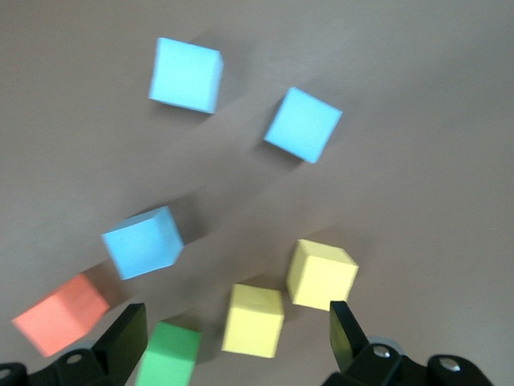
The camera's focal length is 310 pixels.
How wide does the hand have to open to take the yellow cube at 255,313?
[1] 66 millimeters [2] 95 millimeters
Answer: [1]
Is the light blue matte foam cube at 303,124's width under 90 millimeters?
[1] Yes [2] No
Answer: [1]
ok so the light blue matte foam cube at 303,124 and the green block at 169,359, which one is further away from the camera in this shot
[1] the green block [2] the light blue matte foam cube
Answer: [1]
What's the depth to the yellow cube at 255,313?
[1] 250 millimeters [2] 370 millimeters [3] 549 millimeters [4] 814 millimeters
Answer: [2]
